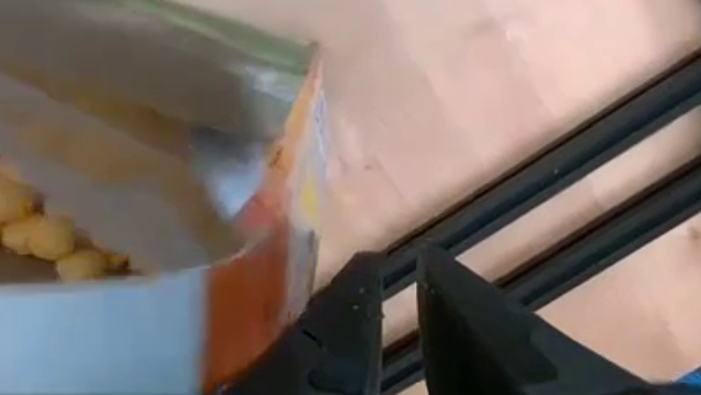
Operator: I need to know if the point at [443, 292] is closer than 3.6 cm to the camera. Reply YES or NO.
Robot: NO
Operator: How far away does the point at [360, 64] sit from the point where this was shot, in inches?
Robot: 12.2 in
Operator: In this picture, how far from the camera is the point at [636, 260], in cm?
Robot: 34.0 cm
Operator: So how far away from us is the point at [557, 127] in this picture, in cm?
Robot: 32.6 cm
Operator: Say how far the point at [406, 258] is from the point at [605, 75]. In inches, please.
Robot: 5.8 in
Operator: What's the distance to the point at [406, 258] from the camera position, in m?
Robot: 0.321 m
